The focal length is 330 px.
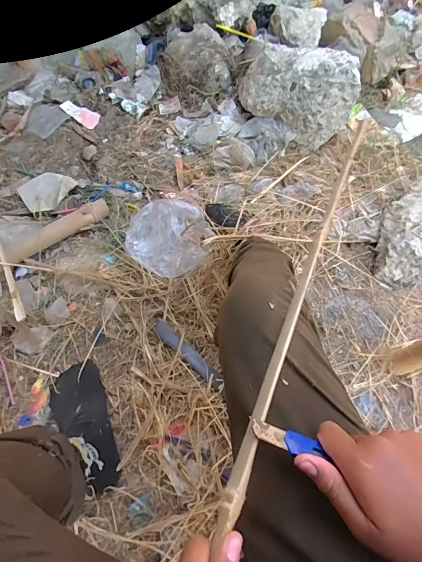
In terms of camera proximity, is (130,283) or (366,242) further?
(366,242)

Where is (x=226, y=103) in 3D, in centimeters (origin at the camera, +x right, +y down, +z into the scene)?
(5.1, -58.1, 108.7)

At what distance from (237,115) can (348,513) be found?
109.2cm

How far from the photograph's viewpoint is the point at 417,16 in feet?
4.257

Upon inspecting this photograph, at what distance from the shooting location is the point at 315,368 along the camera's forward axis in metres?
0.358

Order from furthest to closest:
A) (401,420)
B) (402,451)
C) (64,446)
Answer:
(401,420) > (64,446) > (402,451)

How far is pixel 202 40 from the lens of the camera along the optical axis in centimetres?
104.6

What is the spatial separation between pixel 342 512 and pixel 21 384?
659 mm

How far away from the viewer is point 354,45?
1.072 metres

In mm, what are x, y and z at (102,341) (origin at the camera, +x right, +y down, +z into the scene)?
(-245, 136, 746)

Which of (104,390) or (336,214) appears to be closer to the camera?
(104,390)

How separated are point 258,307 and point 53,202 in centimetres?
74.5

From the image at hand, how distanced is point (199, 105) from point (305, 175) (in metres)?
0.424

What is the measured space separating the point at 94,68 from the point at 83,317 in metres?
0.937

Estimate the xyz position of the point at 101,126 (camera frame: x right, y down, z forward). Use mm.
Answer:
(-350, -496, 1063)

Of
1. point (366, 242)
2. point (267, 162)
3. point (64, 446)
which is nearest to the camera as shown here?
point (64, 446)

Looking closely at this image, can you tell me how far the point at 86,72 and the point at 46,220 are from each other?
618mm

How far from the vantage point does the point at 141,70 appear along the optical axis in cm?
115.5

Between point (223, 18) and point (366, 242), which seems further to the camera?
point (223, 18)

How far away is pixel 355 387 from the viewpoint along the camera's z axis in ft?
2.249

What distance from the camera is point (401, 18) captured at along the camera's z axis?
4.285 ft

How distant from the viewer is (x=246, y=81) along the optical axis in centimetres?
104.6

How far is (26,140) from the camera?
1.019 m
